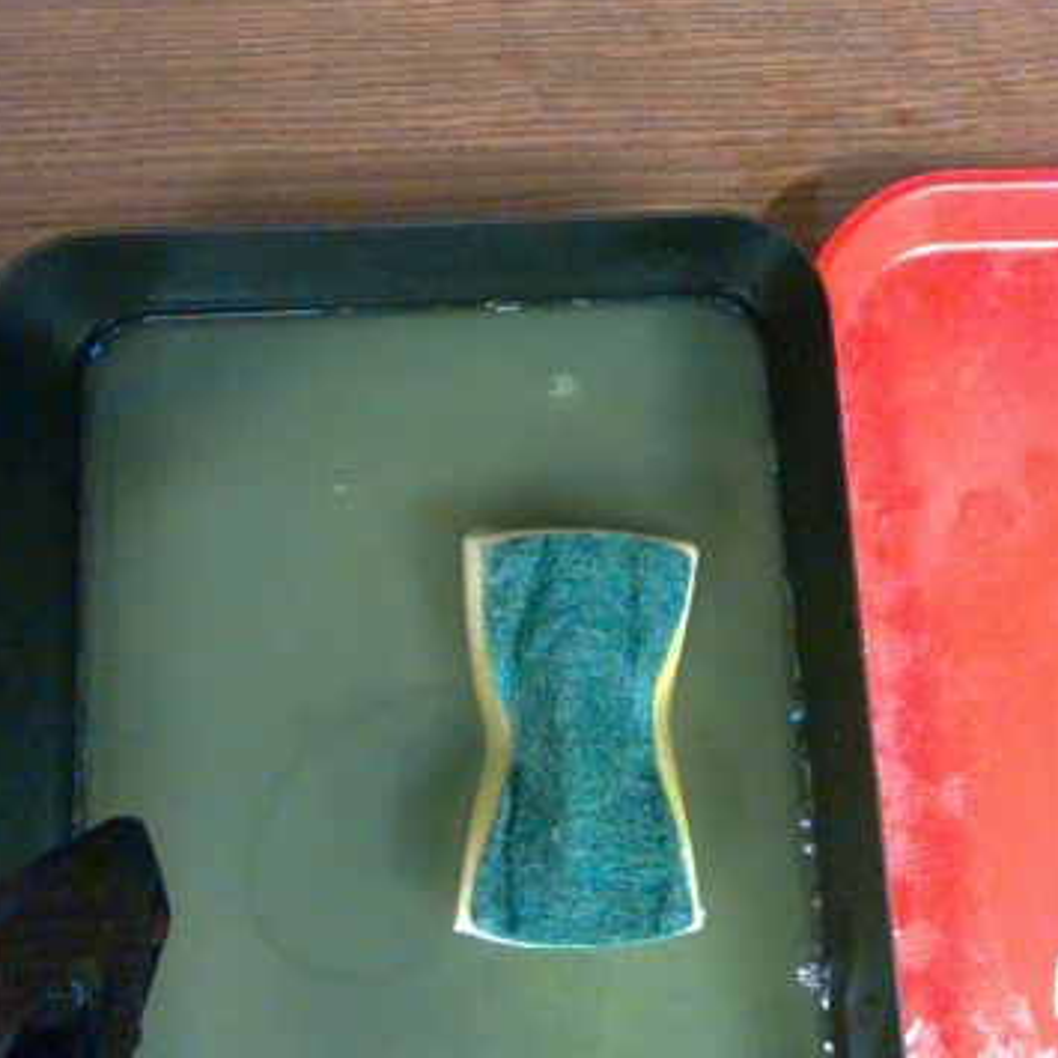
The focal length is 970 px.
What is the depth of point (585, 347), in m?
0.26
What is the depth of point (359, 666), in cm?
23.9
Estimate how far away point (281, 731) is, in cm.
23.5
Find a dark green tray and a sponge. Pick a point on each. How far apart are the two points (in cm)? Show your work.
Dark green tray: pixel (19, 582), depth: about 21.1 cm
Sponge: pixel (579, 728), depth: about 21.8 cm
Gap across the image: about 12.7 cm
Depth gap = 21.8 - 21.1 = 0.7 cm
Total distance = sqrt(gap across the image^2 + depth gap^2) = sqrt(12.7^2 + 0.7^2) = 12.7 cm
